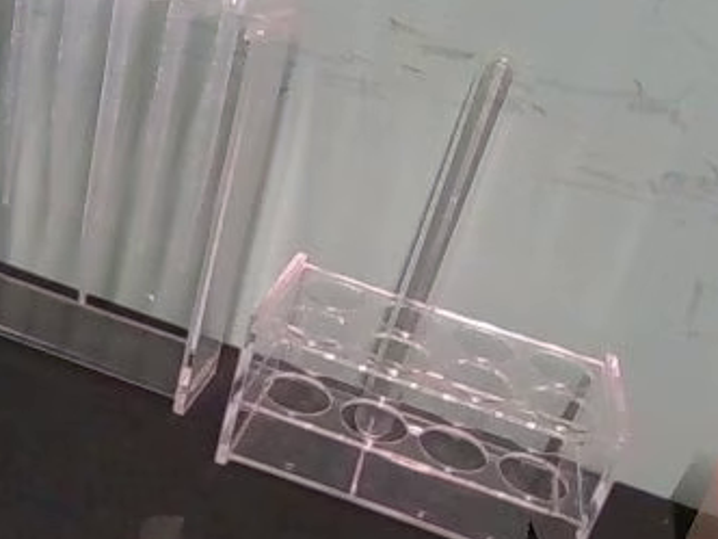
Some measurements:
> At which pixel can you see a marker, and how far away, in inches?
I can't answer that: there isn't a marker in the photo.
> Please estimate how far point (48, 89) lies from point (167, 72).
Roughly 2.5 in.
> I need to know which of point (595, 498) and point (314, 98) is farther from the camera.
Point (314, 98).
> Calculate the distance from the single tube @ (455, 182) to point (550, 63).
Roughly 2.6 in.
